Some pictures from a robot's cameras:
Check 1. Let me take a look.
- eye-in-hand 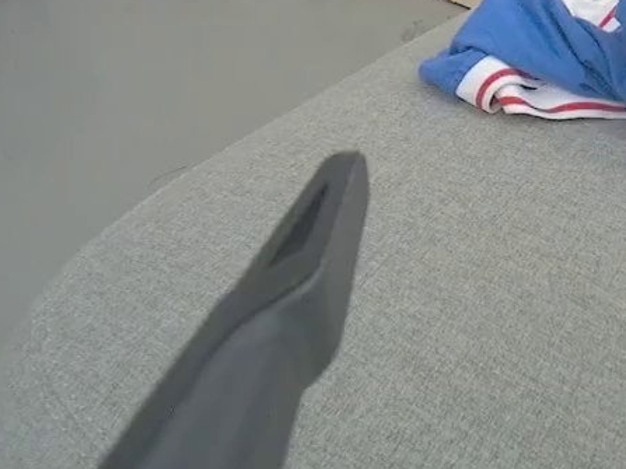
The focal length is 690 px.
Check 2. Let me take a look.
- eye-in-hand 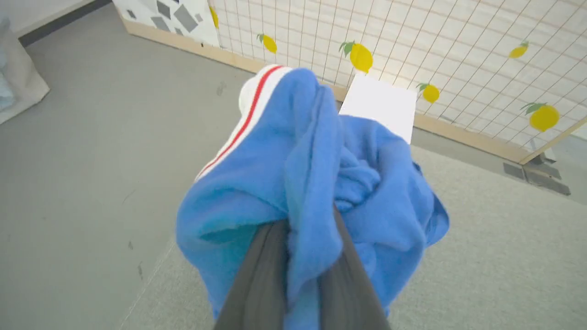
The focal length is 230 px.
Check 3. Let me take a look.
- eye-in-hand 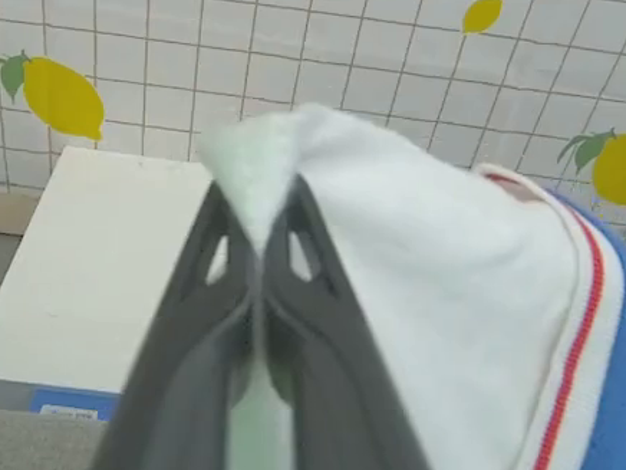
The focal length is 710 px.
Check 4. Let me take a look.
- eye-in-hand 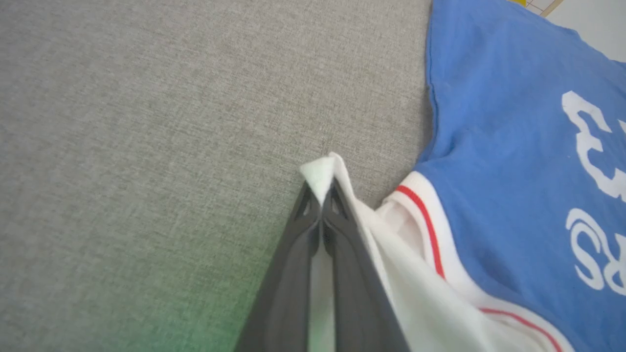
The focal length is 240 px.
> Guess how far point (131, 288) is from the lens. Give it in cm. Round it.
8
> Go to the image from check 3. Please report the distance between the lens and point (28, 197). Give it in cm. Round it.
76
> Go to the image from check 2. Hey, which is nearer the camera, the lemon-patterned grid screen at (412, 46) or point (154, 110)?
lemon-patterned grid screen at (412, 46)
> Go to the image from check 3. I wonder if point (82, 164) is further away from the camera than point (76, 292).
Yes.
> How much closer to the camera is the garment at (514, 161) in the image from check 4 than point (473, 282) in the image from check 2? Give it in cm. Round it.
10
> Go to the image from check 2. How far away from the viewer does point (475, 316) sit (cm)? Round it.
21
